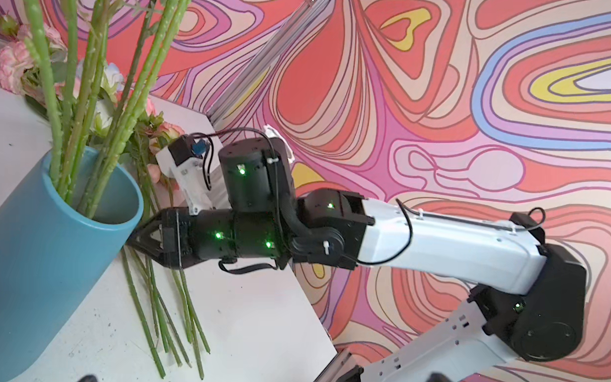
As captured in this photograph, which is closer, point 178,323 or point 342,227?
point 342,227

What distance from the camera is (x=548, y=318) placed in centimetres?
38.2

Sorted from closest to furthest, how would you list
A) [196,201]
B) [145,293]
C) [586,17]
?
[196,201]
[145,293]
[586,17]

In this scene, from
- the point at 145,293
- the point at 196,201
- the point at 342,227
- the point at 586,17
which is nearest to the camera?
the point at 342,227

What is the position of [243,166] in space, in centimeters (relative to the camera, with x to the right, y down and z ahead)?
(-6.6, -2.3, 33.9)

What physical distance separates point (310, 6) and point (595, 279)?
820mm

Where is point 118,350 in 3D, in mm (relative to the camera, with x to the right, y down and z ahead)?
(-223, 178, 363)

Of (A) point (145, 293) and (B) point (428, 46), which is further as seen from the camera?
(B) point (428, 46)

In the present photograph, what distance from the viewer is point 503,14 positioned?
0.750 m

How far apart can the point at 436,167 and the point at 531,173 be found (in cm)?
16.4

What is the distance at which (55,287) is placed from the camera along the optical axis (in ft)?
0.668

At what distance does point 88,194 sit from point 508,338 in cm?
44.8

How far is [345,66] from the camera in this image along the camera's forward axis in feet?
2.875

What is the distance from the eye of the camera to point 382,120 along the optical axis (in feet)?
2.716

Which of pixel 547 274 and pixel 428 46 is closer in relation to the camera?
pixel 547 274

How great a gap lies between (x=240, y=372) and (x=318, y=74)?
2.279 ft

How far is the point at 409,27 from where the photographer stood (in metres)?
0.821

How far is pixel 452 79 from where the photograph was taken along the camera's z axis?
77.8 cm

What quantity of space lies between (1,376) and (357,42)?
878 mm

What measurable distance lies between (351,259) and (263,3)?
70.7cm

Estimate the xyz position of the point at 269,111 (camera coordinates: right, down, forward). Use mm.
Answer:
(-108, -212, 957)

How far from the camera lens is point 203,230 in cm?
37.1

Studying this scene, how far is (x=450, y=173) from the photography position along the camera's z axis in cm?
76.7
